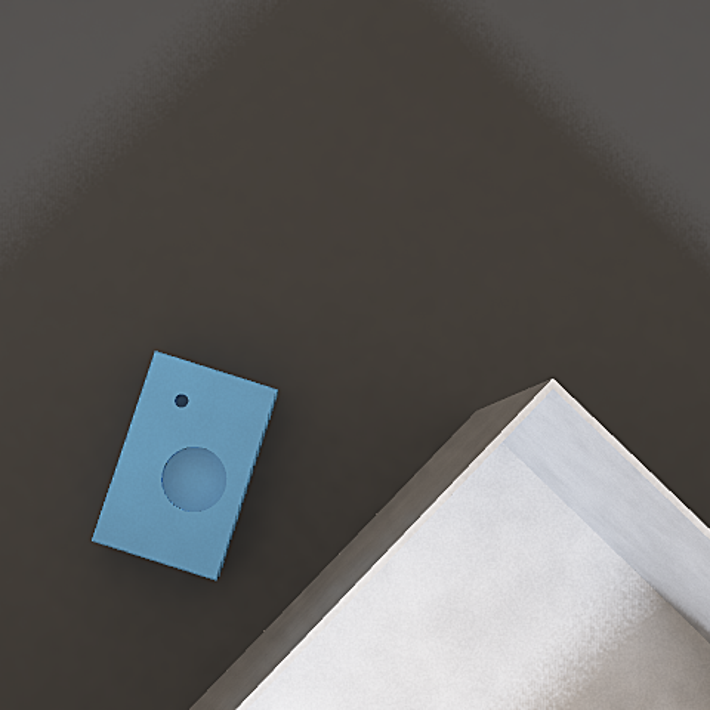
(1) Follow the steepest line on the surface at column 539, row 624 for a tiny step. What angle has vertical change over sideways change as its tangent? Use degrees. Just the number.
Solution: 0
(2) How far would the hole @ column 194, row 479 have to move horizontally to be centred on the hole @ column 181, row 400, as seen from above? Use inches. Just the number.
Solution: 1
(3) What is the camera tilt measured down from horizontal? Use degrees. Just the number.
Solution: 82
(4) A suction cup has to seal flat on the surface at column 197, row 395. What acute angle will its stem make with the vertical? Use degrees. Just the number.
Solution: 0
